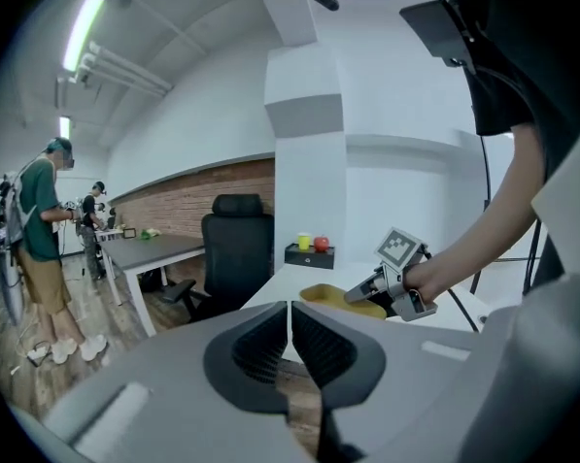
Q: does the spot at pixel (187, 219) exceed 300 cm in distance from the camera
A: No
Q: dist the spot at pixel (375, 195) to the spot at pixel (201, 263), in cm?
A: Roughly 166.6 cm in a straight line.
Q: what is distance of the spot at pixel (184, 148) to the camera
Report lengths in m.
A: Somewhere near 1.125 m.
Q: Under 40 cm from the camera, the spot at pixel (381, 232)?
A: No
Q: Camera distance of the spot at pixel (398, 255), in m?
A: It's roughly 0.217 m from the lens.
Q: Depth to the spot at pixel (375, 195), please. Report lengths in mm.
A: It's 842 mm away.
